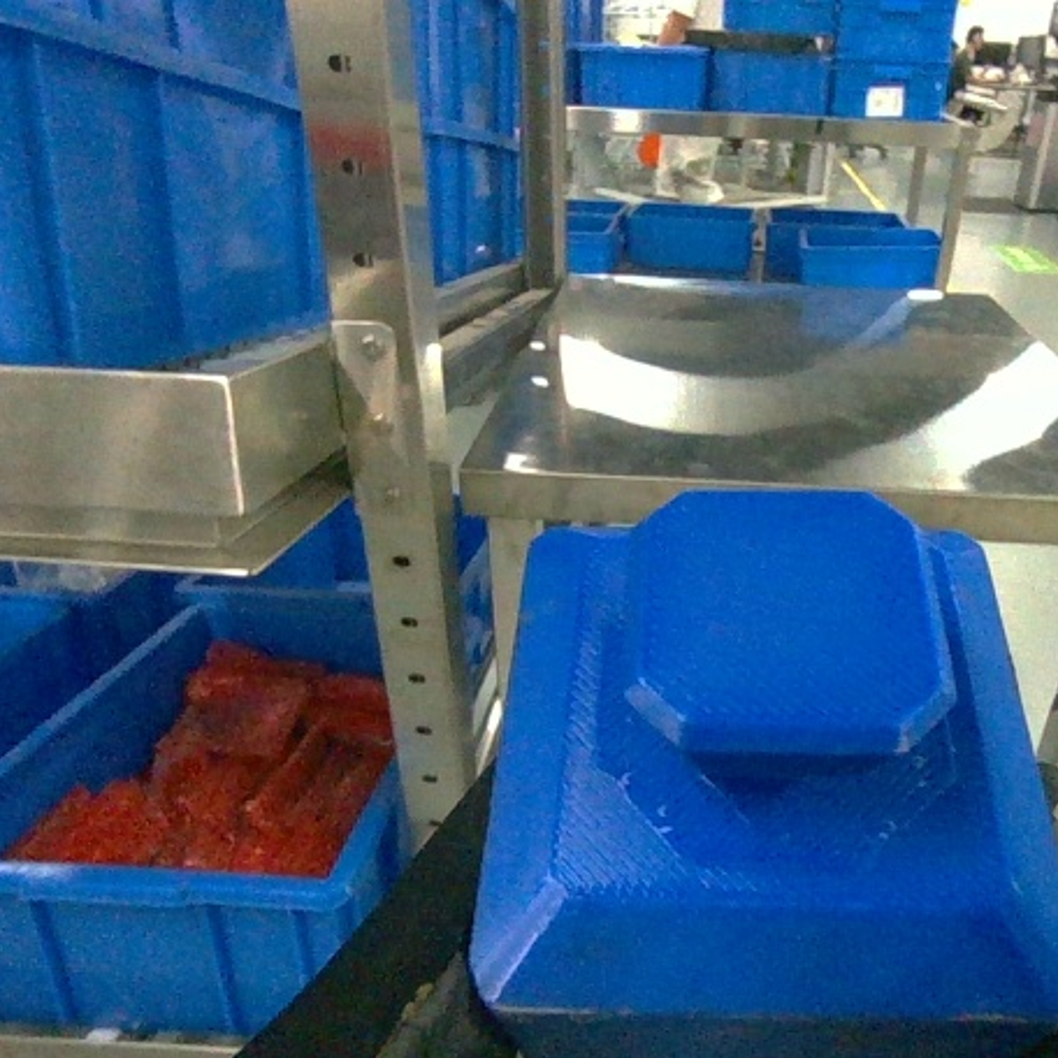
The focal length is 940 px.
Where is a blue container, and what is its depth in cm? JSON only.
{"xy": [780, 892], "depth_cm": 6.1}
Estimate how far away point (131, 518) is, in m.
0.468
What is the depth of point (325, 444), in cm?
54.9
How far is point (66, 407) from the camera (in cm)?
43.4
